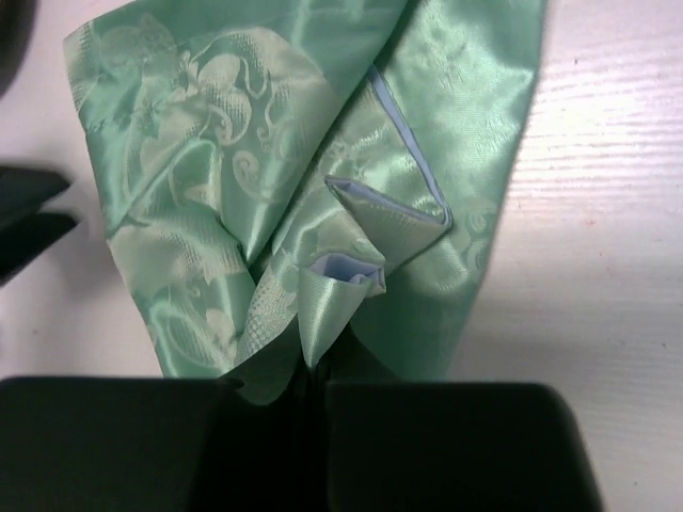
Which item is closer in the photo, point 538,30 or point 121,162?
point 538,30

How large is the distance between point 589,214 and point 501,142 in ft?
0.158

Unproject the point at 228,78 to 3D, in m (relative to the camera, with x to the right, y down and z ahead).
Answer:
(-0.060, -0.097, 0.220)

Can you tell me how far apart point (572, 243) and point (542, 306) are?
0.099 ft

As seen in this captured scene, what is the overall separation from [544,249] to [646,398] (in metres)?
0.073

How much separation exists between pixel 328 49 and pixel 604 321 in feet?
0.559

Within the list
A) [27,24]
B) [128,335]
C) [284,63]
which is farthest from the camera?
[27,24]

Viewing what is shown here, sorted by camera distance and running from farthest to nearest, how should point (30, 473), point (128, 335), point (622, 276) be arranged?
1. point (128, 335)
2. point (622, 276)
3. point (30, 473)

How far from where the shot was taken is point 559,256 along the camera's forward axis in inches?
7.08

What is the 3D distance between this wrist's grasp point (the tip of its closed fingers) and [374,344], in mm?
77

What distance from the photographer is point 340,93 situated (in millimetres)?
199

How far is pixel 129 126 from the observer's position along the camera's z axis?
0.286 meters

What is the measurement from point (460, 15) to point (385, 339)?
0.517ft

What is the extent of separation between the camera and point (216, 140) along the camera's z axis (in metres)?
0.253

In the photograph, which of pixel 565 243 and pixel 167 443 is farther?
pixel 565 243

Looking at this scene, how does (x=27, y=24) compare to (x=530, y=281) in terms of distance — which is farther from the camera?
(x=27, y=24)

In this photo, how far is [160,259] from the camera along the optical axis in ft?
0.913

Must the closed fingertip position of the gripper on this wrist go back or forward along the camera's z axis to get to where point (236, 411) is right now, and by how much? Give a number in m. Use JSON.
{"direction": "back", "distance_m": 0.108}

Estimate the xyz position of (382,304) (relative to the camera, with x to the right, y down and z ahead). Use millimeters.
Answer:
(21, 22, 214)

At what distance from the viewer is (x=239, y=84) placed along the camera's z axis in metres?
0.216

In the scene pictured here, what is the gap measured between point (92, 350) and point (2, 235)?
0.111 meters

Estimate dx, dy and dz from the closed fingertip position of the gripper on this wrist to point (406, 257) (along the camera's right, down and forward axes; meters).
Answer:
(0.038, -0.019, 0.055)

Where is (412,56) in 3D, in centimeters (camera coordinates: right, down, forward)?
(3.4, -9.9, 19.8)

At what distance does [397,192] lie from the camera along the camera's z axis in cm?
20.7

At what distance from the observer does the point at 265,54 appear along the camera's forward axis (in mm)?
202

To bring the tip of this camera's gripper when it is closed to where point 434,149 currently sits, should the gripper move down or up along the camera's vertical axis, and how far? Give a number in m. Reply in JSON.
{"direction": "up", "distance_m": 0.070}

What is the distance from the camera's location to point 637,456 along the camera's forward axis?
17.3 cm
